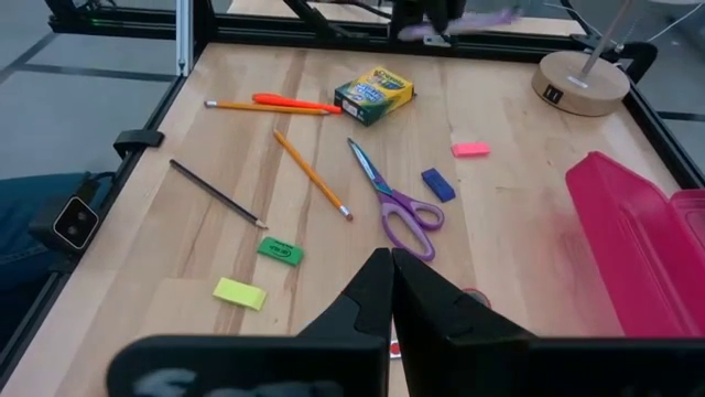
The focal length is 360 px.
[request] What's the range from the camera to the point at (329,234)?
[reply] 0.403 meters
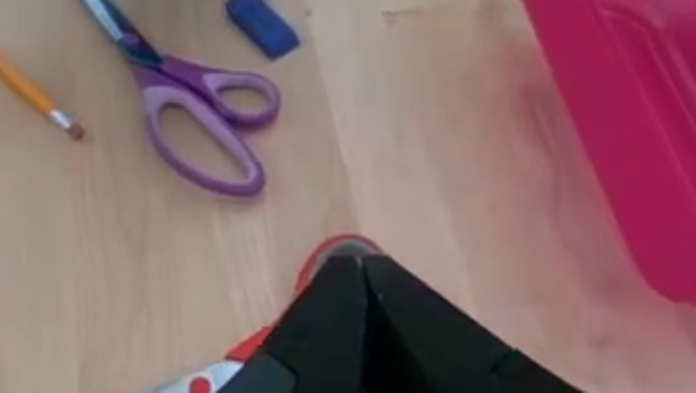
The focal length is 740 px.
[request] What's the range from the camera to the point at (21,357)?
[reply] 0.320 meters
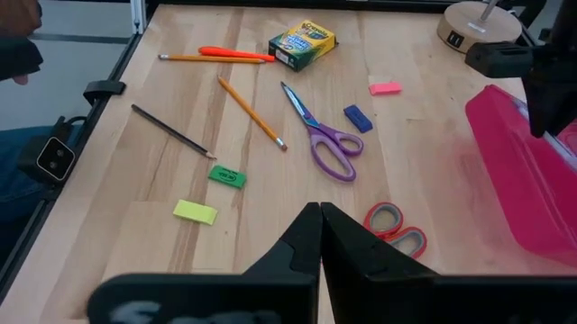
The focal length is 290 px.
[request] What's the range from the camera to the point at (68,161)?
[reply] 0.372 meters
